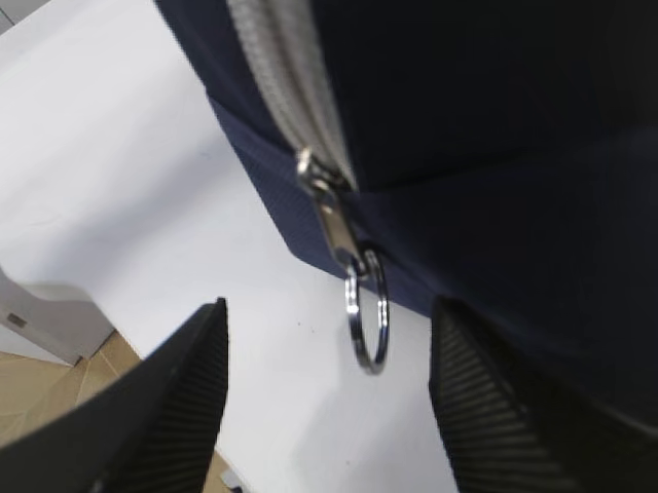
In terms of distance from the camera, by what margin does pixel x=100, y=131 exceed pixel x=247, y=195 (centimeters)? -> 9.0
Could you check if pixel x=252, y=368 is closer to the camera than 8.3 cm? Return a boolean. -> false
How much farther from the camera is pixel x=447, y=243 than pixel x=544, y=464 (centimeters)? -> 3.7
